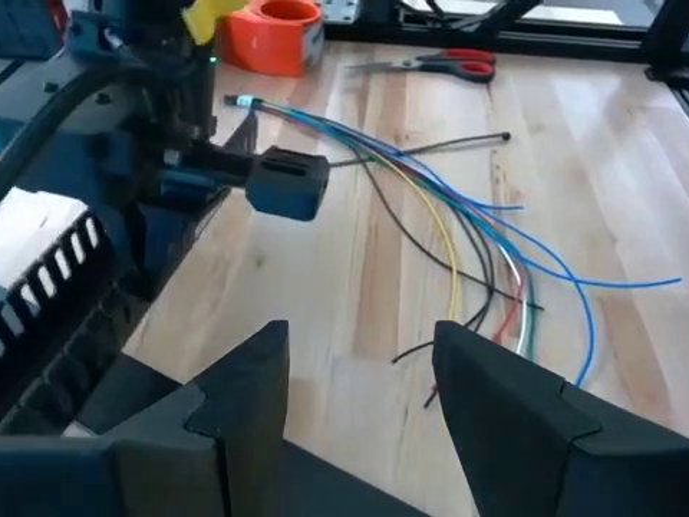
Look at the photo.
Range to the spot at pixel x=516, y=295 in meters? Approx. 0.355 m.
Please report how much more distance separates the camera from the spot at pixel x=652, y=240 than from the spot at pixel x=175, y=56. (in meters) Approx. 0.213 m.
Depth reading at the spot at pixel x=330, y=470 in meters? Approx. 0.261 m.
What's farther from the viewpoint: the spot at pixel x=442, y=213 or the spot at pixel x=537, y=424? The spot at pixel x=442, y=213.
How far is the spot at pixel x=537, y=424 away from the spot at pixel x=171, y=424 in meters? Approx. 0.050 m.
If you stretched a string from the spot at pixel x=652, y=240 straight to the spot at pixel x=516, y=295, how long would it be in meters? Approx. 0.145 m.
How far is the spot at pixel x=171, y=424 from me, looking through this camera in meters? Approx. 0.059 m.
